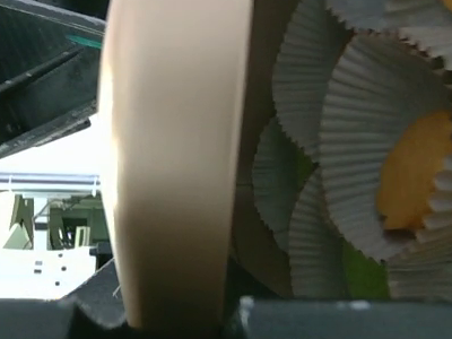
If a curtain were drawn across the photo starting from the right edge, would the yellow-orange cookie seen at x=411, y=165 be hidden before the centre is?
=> yes
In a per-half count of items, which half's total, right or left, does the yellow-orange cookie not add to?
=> left
